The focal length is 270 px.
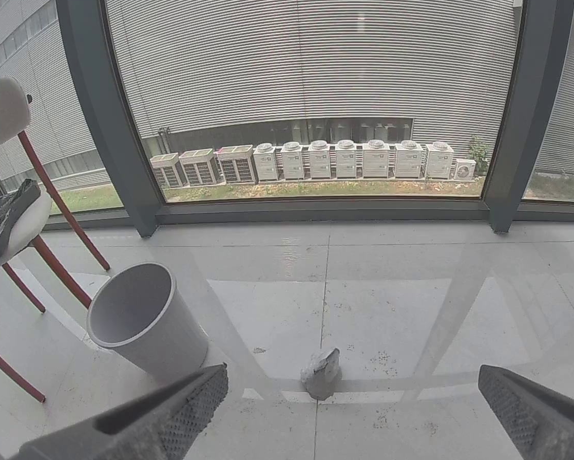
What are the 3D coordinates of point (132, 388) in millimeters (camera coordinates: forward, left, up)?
(625, 437, -409)

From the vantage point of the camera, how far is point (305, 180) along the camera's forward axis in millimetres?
1038

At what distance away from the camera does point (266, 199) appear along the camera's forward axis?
1.121 m

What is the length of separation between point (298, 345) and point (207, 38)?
98.6cm

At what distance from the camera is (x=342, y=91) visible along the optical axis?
0.814m

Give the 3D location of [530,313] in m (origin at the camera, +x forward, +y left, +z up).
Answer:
(0.533, -0.681, -0.242)

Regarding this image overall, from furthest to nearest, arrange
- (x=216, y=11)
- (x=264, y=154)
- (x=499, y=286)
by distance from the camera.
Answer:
1. (x=264, y=154)
2. (x=216, y=11)
3. (x=499, y=286)

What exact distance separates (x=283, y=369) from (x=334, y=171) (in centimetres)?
70.3

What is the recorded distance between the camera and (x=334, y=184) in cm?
102.4

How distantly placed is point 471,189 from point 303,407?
980mm

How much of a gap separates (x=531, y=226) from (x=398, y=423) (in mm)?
950

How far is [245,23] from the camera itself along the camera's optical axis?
2.451 feet

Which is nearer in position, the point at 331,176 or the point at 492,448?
the point at 492,448

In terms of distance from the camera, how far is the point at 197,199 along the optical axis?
120.0 centimetres

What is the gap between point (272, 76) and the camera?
0.836 meters

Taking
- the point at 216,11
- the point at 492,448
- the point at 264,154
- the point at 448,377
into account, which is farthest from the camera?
the point at 264,154

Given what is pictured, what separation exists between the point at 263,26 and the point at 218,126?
0.383 metres

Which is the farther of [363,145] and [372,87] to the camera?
[363,145]

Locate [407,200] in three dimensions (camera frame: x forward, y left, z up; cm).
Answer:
(96.4, -46.6, 12.1)

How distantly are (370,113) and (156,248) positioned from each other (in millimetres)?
967

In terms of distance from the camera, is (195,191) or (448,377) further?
(195,191)

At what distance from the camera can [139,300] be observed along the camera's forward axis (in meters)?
0.641

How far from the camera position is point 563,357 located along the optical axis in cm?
40.5
